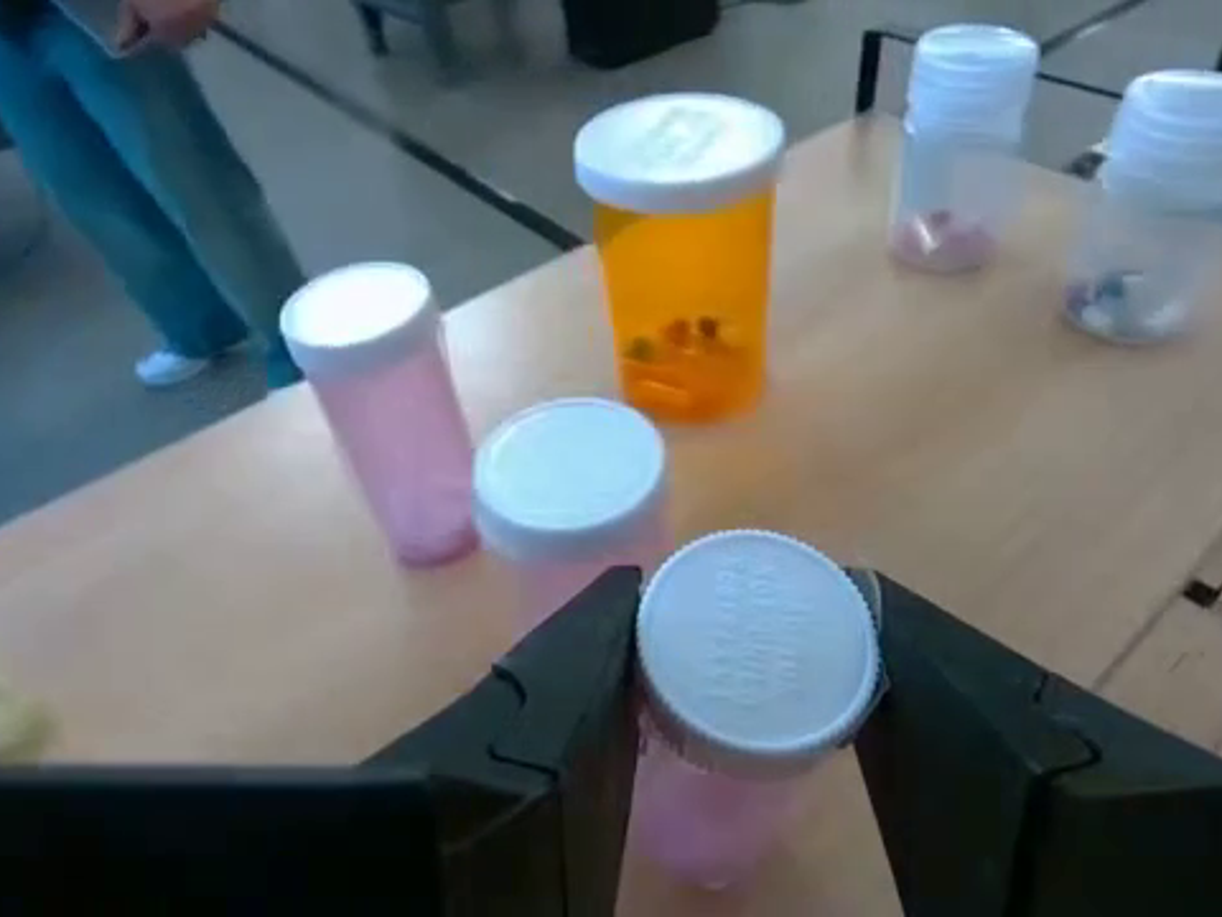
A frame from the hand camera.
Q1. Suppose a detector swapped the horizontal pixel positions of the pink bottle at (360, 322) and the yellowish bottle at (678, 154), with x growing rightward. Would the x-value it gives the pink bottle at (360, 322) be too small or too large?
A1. too large

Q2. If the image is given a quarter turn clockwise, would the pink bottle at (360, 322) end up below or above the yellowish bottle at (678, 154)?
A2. above

